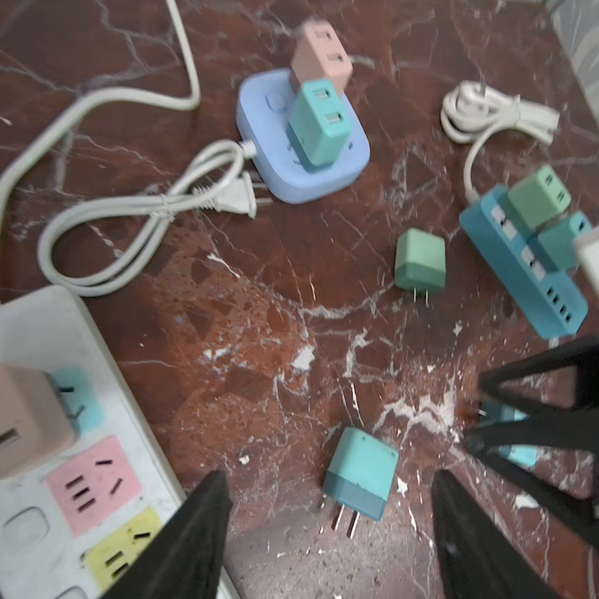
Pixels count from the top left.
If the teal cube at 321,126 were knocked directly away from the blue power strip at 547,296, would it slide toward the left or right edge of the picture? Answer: left
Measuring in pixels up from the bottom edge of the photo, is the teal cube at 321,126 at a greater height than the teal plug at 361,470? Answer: yes
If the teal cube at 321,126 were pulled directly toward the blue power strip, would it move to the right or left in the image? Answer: right
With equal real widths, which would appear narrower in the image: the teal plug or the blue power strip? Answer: the blue power strip
